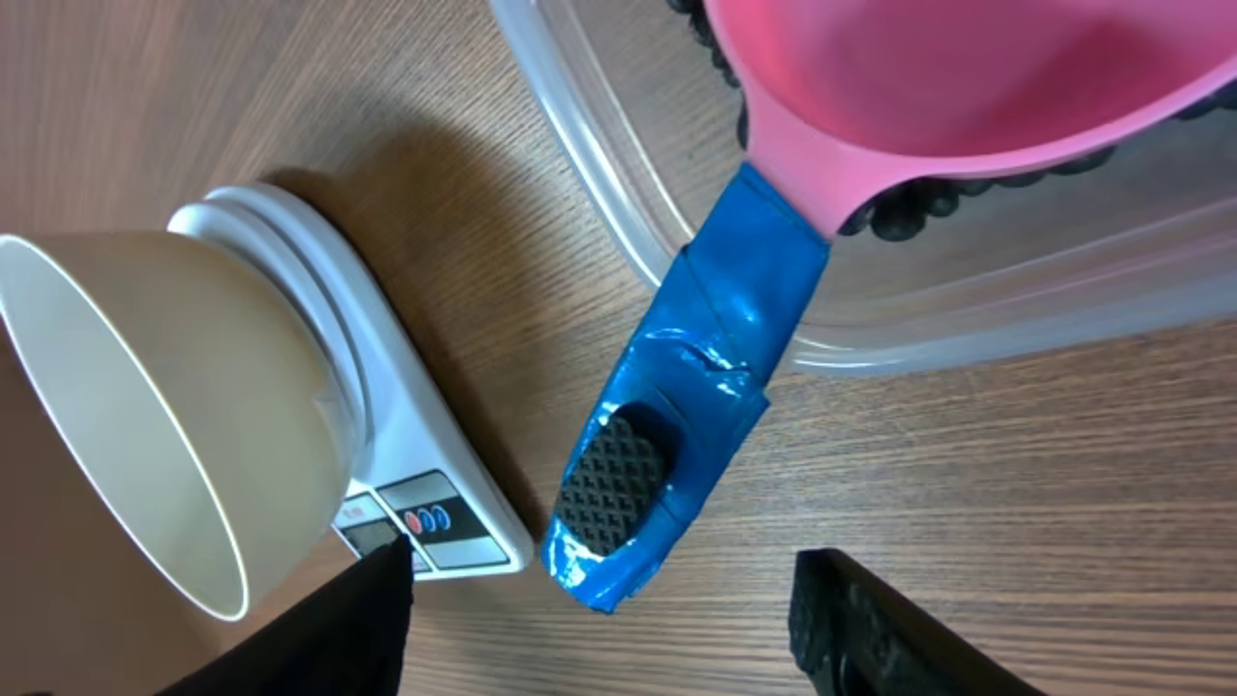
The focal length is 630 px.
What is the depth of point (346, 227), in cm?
27.7
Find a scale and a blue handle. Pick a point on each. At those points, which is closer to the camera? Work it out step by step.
Scale: pixel (422, 493), depth ≈ 29.1 cm
Blue handle: pixel (716, 331), depth ≈ 9.5 cm
Depths: 9.5 < 29.1
Closer: blue handle
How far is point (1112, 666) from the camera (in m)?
0.167
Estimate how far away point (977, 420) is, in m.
0.161
